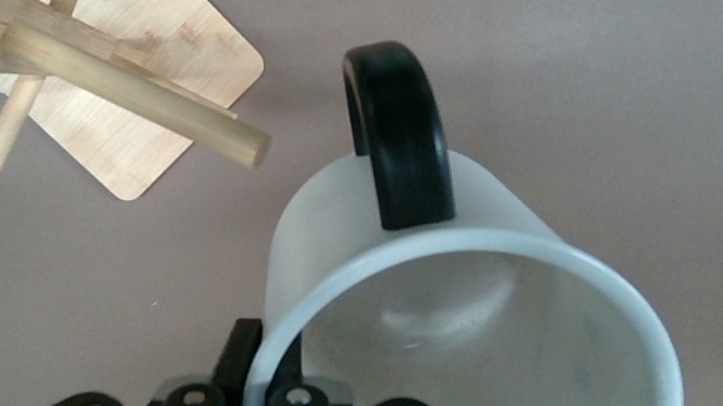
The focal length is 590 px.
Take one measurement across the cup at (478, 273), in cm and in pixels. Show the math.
True size ≈ 8.3 cm
Opposite edges: (268, 272), (619, 275)
Apparent size = √((619 − 268)² + (275 − 272)²) = 351 px
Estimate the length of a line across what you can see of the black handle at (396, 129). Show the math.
True size ≈ 4.2 cm
Opposite edges: (379, 42), (416, 225)
Apparent size = √((416 − 379)² + (225 − 42)²) = 187 px
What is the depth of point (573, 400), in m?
0.158
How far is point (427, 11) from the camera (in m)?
0.489
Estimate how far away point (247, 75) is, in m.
0.466
